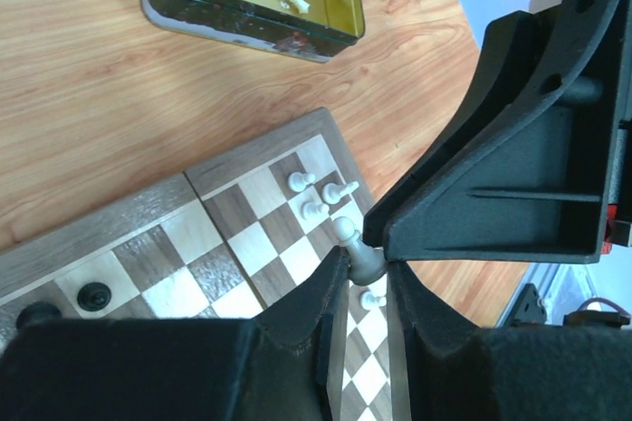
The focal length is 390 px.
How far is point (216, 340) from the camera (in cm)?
3.3
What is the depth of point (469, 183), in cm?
13.6
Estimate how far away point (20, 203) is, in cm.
21.9
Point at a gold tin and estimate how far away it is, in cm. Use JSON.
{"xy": [250, 14], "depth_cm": 28.5}
